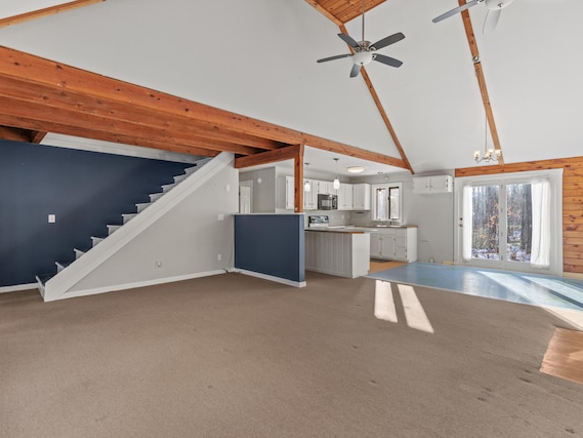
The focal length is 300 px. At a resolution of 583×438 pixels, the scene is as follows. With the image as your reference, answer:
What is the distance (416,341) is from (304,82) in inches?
158

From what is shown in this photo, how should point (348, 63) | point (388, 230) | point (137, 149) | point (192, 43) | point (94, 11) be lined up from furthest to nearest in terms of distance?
1. point (388, 230)
2. point (137, 149)
3. point (348, 63)
4. point (192, 43)
5. point (94, 11)

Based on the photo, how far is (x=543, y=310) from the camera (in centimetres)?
392

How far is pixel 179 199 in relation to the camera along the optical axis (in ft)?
18.8

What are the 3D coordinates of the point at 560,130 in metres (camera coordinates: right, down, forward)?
(4.91, -1.60, 5.45)

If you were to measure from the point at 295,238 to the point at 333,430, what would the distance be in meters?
3.64

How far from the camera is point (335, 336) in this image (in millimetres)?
3079

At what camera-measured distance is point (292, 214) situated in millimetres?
5301

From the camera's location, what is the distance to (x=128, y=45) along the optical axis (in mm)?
3135

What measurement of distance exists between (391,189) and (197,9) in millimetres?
7046

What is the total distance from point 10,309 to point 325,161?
234 inches

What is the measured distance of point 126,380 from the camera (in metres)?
2.27

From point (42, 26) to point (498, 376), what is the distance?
4.81m

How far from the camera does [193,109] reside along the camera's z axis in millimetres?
3870

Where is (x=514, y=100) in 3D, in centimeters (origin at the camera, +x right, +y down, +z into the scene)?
(383, -204, 513)

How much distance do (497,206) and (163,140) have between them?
24.2 feet

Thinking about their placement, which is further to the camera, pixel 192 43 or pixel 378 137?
pixel 378 137

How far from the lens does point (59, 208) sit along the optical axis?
17.4ft

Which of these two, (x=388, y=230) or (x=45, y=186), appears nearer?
(x=45, y=186)

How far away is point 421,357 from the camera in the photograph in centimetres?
265

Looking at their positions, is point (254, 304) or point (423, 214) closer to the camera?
point (254, 304)

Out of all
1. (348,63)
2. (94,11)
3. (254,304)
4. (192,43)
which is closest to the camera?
(94,11)

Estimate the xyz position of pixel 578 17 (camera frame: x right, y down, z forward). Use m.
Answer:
(3.65, -2.56, 3.81)
